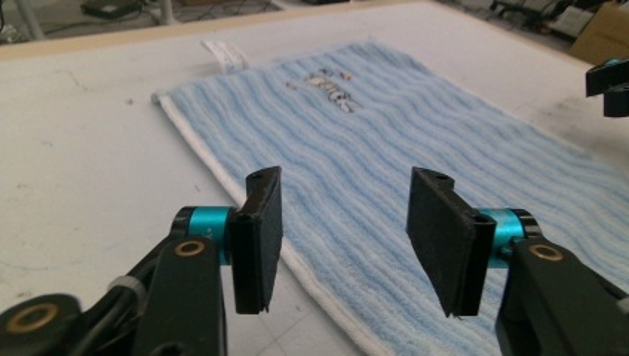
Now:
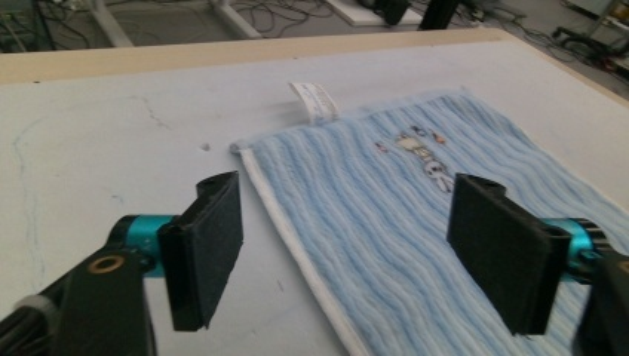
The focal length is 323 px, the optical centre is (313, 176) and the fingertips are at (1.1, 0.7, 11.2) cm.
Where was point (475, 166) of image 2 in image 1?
[377, 92]
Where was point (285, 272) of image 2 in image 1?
[198, 175]
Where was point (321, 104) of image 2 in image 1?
[231, 56]
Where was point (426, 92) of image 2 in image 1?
[336, 44]
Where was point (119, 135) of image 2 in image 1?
[46, 100]
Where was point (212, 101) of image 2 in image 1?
[134, 68]
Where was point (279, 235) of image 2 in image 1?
[193, 151]
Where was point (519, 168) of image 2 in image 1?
[416, 90]
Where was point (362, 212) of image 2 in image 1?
[270, 131]
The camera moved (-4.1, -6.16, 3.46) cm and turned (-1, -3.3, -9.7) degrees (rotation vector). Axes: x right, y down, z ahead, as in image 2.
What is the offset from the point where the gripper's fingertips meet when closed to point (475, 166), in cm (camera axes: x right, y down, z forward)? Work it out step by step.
Same point in image 1: (377, 92)
Lens distortion: small
Corrected for the turn = (377, 92) rotated by (1, 3.3, 9.7) degrees = (411, 99)
Parallax in y = 99 − 166 = -67 px
Pixels from centre = 99 − 176 = -77 px
Depth = (focal length × move down − pixels from centre × move ahead) / parallax = (323 × (-6.16) − (-77) × 3.46) / (-67) = (-1989.68 − (-266.42)) / (-67) = -1723.26 / (-67) = 25.7 cm
Right of the camera = (x − centre x) × depth / focal length = (475 − 313) × 25.7 / 323 = 12.9 cm
Down from the camera = (y − centre y) × depth / focal length = (166 − 176) × 25.7 / 323 = -0.8 cm
Offset = (right, down, depth) − fingertips = (12.9, -0.8, 25.7) − (1.1, 0.7, 11.2) = (11.8, -1.5, 14.5) cm
Would the fingertips close on that exact spot? no
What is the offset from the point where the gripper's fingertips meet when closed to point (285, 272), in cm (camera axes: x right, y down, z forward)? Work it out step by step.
Same point in image 1: (198, 175)
Lens distortion: small
Corrected for the turn = (198, 175) rotated by (1, 3.3, 9.7) degrees = (221, 152)
Parallax in y = 152 − 272 = -120 px
Pixels from centre = 152 − 176 = -24 px
Depth = (focal length × move down − pixels from centre × move ahead) / parallax = (323 × (-6.16) − (-24) × 3.46) / (-120) = (-1989.68 − (-83.04)) / (-120) = -1906.64 / (-120) = 15.9 cm
Right of the camera = (x − centre x) × depth / focal length = (285 − 313) × 15.9 / 323 = -1.4 cm
Down from the camera = (y − centre y) × depth / focal length = (272 − 176) × 15.9 / 323 = 4.7 cm
Offset = (right, down, depth) − fingertips = (-1.4, 4.7, 15.9) − (1.1, 0.7, 11.2) = (-2.5, 4.0, 4.7) cm
Would the fingertips close on that exact spot? no
